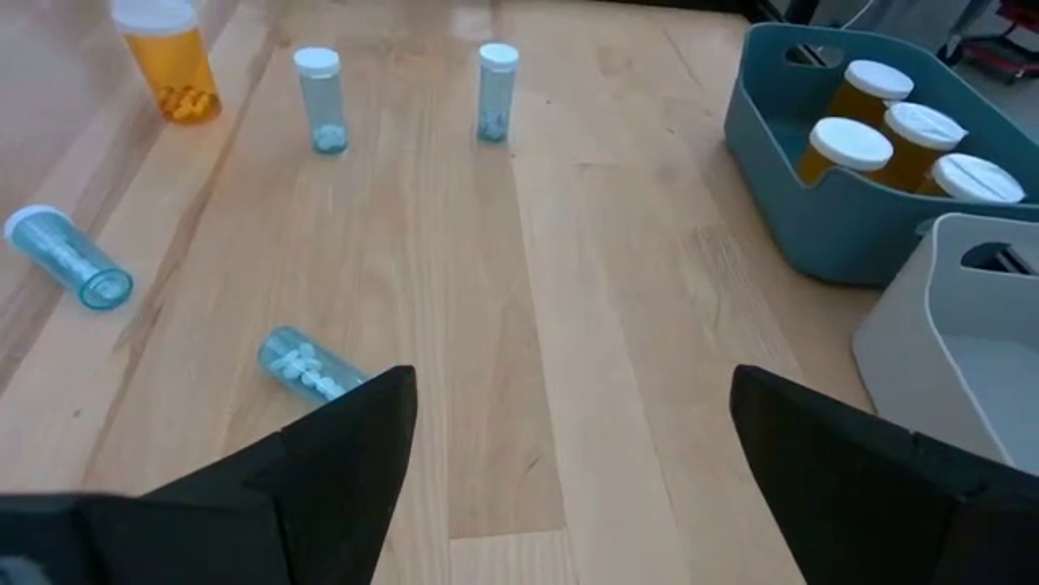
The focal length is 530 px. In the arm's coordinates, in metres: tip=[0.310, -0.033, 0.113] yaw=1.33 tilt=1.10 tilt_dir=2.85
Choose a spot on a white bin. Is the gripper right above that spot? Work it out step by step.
White bin: at (974, 348)
Going straight down, the gripper lands at: (516, 564)
Error right in the picture ≈ 0.263 m
Error up in the picture ≈ 0.119 m
Picture right, in the arm's axes = (cos(yaw), sin(yaw)) = (cos(1.33), sin(1.33)) = (0.238, 0.971)
Picture up, in the arm's axes = (-sin(yaw), cos(yaw)) = (-0.971, 0.238)
Move = error right * picture right + error up * picture up = 0.263 * (0.238, 0.971) + 0.119 * (-0.971, 0.238) = (-0.053, 0.284) m
Goal = tip + move = (0.310, -0.033) + (-0.053, 0.284) = (0.257, 0.251) m
Distance to move = sqrt((-0.053)^2 + 0.284^2) = 0.289 m
Lined up (within 0.02 m)? 0.289 >= 0.02, so no
